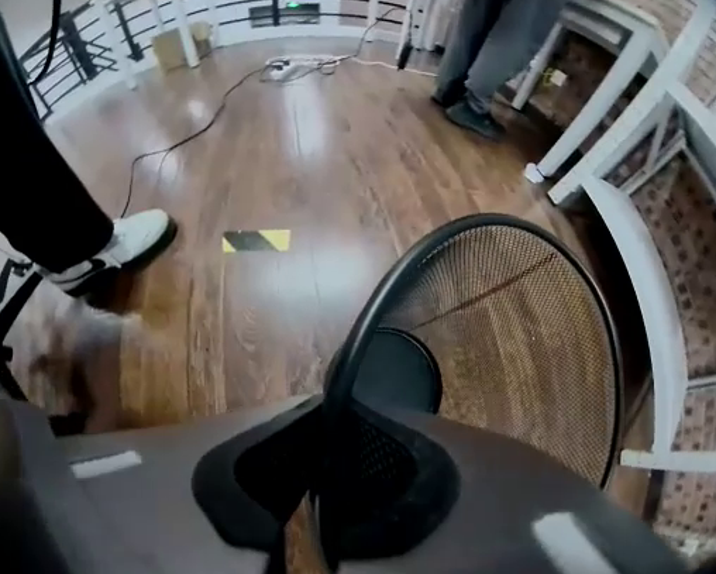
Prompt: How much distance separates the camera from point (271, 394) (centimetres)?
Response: roughly 29 cm

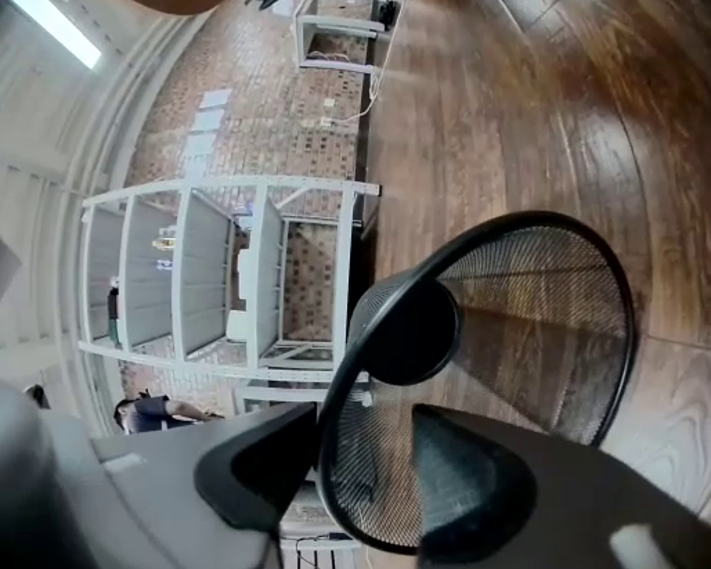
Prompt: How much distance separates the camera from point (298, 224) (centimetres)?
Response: roughly 145 cm

